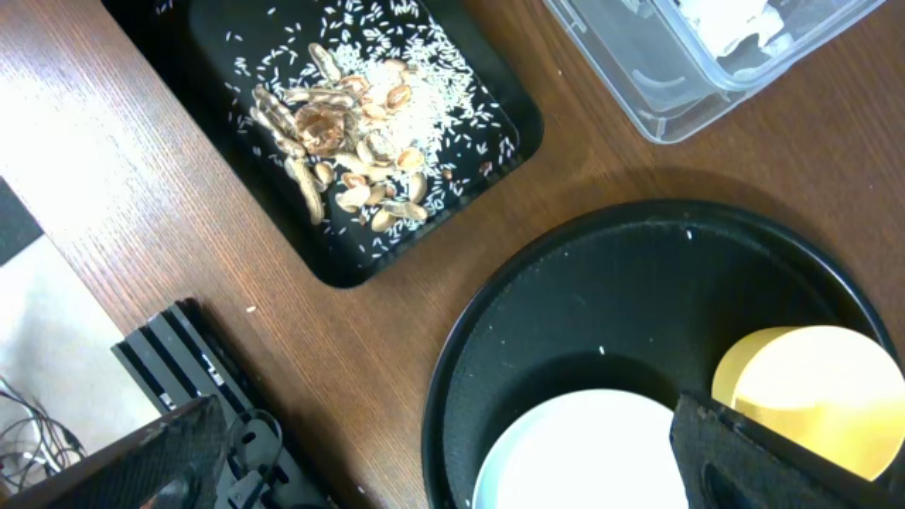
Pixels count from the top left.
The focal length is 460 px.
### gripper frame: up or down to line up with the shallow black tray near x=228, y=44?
up

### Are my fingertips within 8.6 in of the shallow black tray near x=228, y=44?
no

